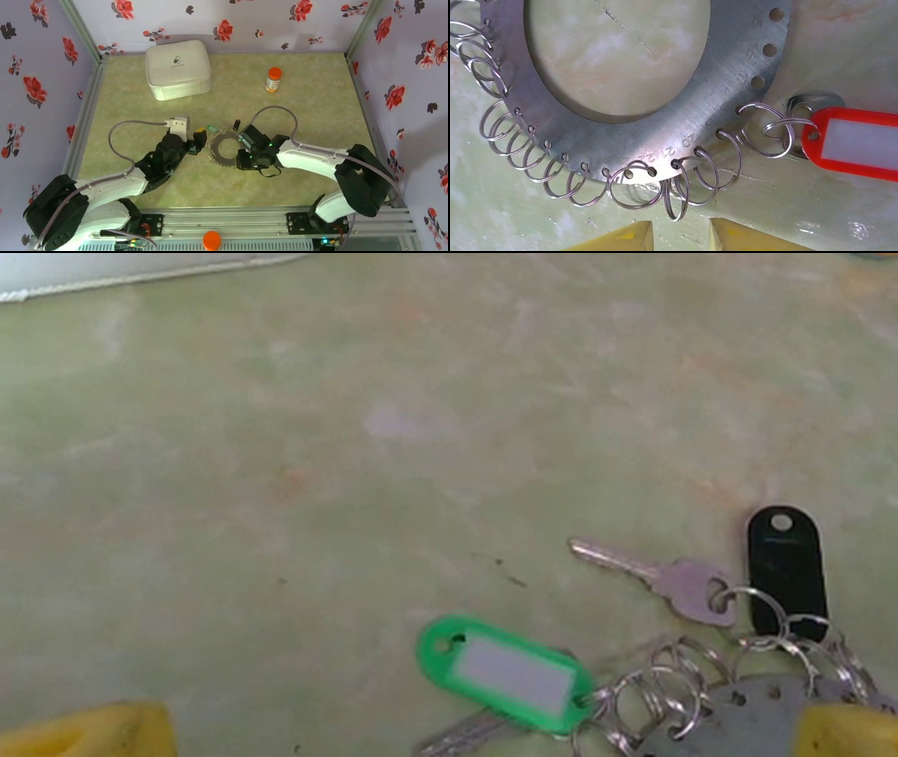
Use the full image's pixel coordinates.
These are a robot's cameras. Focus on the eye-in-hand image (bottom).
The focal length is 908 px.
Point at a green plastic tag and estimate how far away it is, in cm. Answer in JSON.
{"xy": [507, 680], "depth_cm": 24.1}
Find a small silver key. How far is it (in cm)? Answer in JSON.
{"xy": [653, 573], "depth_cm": 27.6}
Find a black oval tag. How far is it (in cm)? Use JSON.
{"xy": [784, 548], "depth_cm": 28.8}
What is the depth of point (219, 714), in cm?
22.0
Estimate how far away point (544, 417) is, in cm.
31.4
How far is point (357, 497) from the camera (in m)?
0.27
